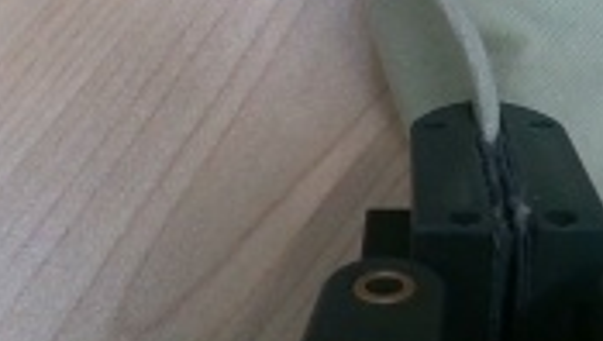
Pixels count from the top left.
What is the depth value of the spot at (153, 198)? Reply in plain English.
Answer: Seen from the camera, the spot at (153, 198) lies at a depth of 11.5 centimeters.
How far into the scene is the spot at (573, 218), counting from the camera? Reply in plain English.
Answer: The spot at (573, 218) has a depth from the camera of 7.5 centimeters.
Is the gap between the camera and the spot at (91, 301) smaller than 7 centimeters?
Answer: no
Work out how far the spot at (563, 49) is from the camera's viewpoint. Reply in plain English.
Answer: The estimated depth of the spot at (563, 49) from the camera is 9.8 centimeters.
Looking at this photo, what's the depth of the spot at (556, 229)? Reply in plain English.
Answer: Relative to the camera, the spot at (556, 229) sits at a depth of 7.3 centimeters.
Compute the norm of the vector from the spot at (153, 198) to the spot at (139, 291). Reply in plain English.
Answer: The 3D distance between the spot at (153, 198) and the spot at (139, 291) comes to 1.4 centimeters.
